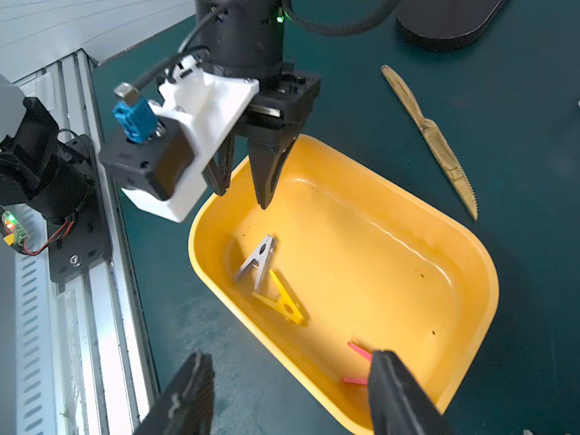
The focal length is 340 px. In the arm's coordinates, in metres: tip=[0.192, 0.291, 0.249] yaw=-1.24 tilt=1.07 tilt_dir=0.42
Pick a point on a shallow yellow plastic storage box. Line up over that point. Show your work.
Shallow yellow plastic storage box: pixel (386, 273)
Going straight down, the gripper lands at: (328, 413)
Offset right in the picture ~ 0.063 m
Offset up in the picture ~ 0.112 m
Picture right, in the arm's axes = (cos(yaw), sin(yaw)) = (cos(-1.24), sin(-1.24)) = (0.325, -0.946)
Picture up, in the arm's axes = (-sin(yaw), cos(yaw)) = (0.946, 0.325)
Move = offset right * picture right + offset up * picture up = 0.063 * (0.325, -0.946) + 0.112 * (0.946, 0.325) = (0.126, -0.023) m
New position = tip + move = (0.192, 0.291) + (0.126, -0.023) = (0.318, 0.268) m
Distance to move = sqrt(0.126**2 + (-0.023)**2) = 0.128 m
Lined up to begin with (within 0.02 m)? 0.128 >= 0.02, so no
